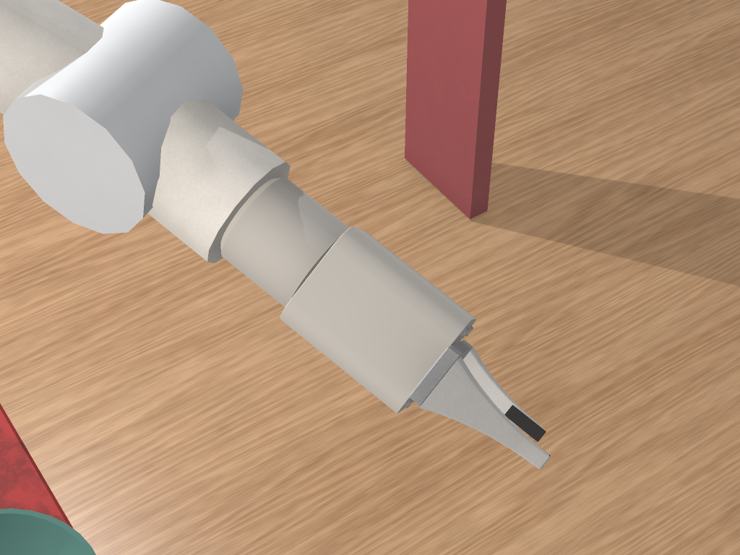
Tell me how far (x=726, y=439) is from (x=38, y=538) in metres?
1.254

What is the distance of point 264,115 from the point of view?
2.209 m

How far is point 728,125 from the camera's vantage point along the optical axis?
2.188m

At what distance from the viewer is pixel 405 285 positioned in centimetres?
48.4

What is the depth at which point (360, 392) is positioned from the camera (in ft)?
5.793

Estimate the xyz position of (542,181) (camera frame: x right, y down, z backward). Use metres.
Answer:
(0.294, -0.163, -2.083)

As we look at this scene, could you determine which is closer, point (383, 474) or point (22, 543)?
point (22, 543)

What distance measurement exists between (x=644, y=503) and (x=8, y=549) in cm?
113.9

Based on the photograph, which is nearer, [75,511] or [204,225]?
[204,225]

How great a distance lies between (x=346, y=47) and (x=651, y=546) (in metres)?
1.178

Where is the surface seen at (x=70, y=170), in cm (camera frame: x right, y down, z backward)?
(-12.6, -4.5, -51.2)

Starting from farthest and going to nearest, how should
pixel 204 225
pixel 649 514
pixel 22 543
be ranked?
1. pixel 649 514
2. pixel 22 543
3. pixel 204 225

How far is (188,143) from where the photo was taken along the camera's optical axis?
504 millimetres

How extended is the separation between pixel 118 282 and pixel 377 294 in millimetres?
1489

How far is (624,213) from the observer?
6.652 feet

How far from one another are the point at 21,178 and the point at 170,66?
1664 millimetres

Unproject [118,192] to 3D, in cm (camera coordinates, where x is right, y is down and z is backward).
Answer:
(-10.4, -3.5, -50.7)

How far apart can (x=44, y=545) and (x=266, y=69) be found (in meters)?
1.742

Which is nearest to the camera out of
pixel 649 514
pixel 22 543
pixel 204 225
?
pixel 204 225

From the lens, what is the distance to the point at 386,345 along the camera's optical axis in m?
0.483

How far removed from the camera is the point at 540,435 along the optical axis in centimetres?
55.3

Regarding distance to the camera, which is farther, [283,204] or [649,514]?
[649,514]

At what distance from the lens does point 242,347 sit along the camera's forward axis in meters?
1.825
